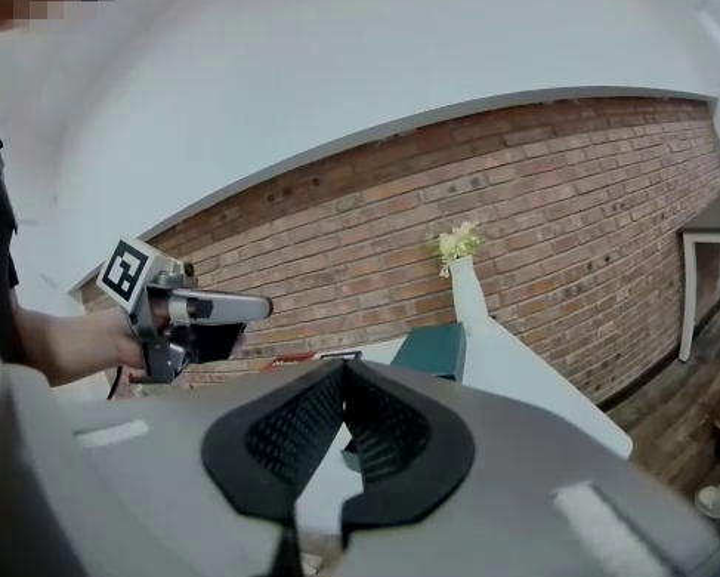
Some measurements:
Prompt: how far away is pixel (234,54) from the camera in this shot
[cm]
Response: It's about 52.1 cm away.

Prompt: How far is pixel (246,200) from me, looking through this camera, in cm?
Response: Its depth is about 79.3 cm.

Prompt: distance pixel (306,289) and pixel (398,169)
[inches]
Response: Approximately 21.5 in.

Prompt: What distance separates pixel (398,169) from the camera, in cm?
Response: Depth: 69.2 cm.

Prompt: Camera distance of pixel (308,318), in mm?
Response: Maybe 844 mm.

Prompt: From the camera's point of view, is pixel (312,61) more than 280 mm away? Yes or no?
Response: yes

